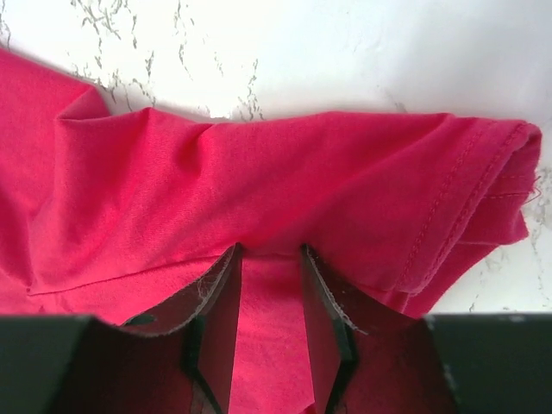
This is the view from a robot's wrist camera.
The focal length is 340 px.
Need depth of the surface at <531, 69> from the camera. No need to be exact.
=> The surface at <531, 69> sits about 11 cm away.
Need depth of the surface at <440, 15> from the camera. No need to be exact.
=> The surface at <440, 15> sits about 11 cm away.
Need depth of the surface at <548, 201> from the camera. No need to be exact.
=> The surface at <548, 201> sits about 12 cm away.
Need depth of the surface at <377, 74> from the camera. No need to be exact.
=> The surface at <377, 74> sits about 12 cm away.
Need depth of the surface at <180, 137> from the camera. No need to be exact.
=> The surface at <180, 137> sits about 14 cm away.
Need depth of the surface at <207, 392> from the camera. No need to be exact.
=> The surface at <207, 392> sits about 8 cm away.
